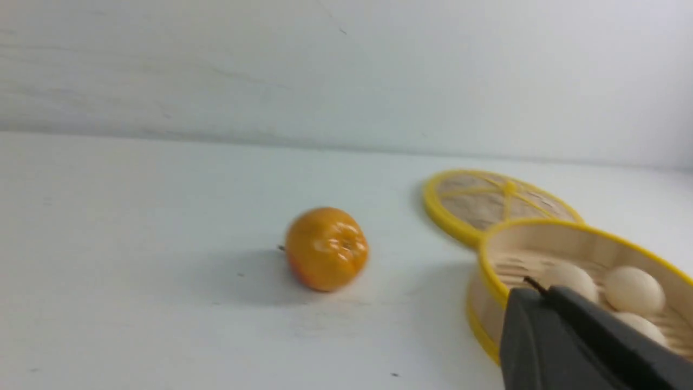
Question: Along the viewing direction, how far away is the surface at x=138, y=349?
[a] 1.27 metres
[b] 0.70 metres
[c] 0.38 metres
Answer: c

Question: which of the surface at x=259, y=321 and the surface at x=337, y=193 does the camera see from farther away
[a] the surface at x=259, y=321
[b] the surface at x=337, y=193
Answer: b

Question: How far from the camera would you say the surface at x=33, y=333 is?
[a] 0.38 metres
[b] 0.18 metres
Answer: a

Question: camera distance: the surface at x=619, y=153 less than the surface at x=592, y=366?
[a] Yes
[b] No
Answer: b

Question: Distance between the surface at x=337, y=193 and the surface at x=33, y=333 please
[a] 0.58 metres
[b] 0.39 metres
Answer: b

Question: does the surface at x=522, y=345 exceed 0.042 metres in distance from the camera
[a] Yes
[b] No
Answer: a

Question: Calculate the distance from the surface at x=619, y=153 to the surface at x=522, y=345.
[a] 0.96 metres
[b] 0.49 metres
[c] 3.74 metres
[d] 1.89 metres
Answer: a

